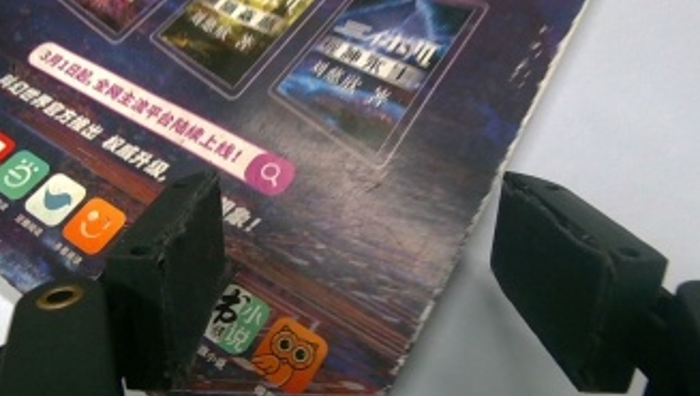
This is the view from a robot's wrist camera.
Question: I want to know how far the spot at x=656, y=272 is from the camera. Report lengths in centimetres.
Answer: 6.7 centimetres.

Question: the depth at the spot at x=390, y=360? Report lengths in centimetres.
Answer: 9.9 centimetres.

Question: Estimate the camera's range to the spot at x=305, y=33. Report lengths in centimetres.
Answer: 14.3 centimetres.

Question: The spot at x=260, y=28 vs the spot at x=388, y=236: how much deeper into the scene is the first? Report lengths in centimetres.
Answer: 3.2 centimetres.

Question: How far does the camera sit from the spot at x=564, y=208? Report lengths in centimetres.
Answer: 8.1 centimetres.

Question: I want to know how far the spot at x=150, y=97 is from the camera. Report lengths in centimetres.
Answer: 13.2 centimetres.

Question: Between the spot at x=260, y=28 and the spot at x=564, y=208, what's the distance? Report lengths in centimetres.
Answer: 10.6 centimetres.

